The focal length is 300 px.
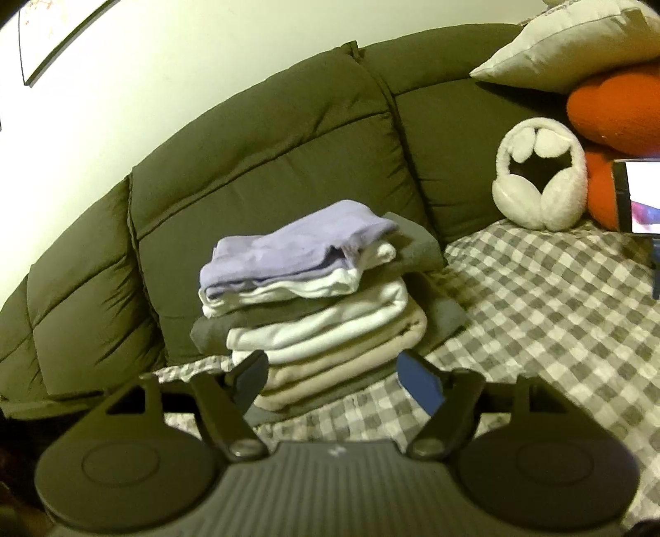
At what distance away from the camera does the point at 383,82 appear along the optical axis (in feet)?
1.561

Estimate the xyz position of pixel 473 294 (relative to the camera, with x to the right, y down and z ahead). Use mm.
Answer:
(171, 13, 360)

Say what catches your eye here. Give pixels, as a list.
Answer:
- cream pillow (569, 46)

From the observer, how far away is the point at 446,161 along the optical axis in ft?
1.543

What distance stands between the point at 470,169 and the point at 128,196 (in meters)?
0.732

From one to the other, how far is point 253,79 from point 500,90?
55.2 centimetres

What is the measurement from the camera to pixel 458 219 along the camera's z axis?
0.496 meters

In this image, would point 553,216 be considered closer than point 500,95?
Yes

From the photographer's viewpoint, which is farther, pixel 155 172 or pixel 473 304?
pixel 155 172

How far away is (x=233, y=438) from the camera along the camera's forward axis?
0.058 metres

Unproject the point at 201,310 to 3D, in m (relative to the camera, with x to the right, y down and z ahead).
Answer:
(-0.230, 0.043, 0.485)

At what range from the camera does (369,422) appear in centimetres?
26.4

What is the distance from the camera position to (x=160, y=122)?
0.618 m

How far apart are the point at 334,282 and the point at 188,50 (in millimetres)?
764

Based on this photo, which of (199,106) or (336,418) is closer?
(336,418)

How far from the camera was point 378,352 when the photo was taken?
0.290m

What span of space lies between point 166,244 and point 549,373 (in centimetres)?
62.0

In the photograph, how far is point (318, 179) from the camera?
450 millimetres
